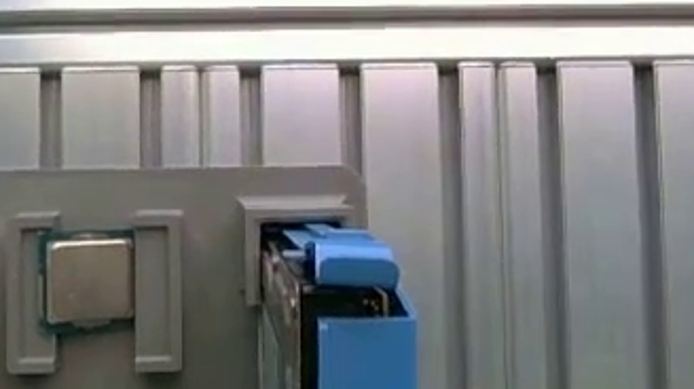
[request] Looking at the small square silver chip, how wide is it? (in cm) Roughly is fine. Digits only.
[reply] 3
